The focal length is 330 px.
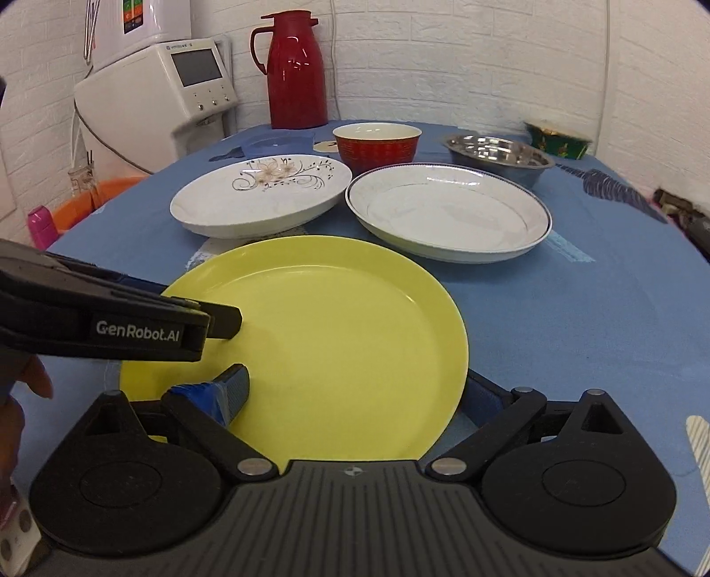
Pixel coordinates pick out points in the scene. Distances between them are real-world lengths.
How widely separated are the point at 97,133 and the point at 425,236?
3.139ft

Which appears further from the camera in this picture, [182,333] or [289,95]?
[289,95]

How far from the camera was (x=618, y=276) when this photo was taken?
22.6 cm

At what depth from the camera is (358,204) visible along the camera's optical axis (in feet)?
0.89

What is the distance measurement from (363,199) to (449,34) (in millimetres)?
618

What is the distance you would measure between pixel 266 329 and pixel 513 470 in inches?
5.69

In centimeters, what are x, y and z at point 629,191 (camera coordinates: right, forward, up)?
(48.5, 41.5, 17.2)

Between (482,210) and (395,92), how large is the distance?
1.849 ft

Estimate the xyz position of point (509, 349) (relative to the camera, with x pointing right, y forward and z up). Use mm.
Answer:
(89, 175, -34)

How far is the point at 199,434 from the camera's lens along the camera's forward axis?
6.4 centimetres

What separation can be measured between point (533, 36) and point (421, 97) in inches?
13.09

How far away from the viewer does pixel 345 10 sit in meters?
0.58

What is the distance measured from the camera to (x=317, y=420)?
5.16 inches

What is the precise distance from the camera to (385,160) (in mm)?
356

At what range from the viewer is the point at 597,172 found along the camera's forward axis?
0.48 metres

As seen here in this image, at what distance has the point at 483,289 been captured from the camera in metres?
0.22

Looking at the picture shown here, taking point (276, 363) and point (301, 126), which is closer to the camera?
point (276, 363)

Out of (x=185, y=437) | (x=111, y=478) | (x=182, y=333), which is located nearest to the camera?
(x=111, y=478)

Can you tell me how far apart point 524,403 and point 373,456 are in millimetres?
63

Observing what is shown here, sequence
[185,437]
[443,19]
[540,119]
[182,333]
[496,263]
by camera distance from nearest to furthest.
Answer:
[185,437] → [182,333] → [496,263] → [443,19] → [540,119]

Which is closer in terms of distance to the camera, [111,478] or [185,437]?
[111,478]

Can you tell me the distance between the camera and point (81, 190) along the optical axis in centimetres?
58.6

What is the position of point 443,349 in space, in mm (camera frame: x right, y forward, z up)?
(41, 147, -27)
